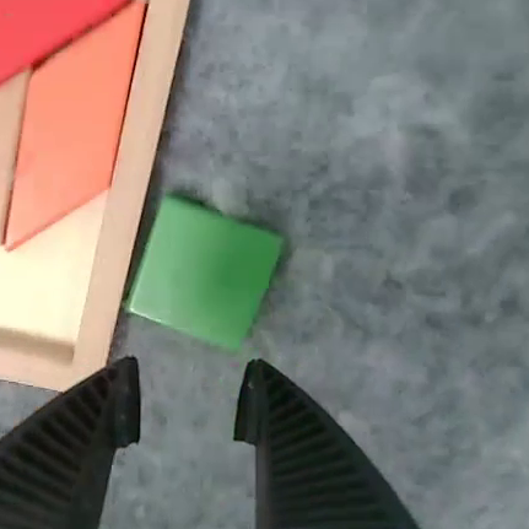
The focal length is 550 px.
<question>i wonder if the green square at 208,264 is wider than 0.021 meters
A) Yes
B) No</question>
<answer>A</answer>
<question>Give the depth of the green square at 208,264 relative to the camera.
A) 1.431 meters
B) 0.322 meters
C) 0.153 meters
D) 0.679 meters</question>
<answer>C</answer>
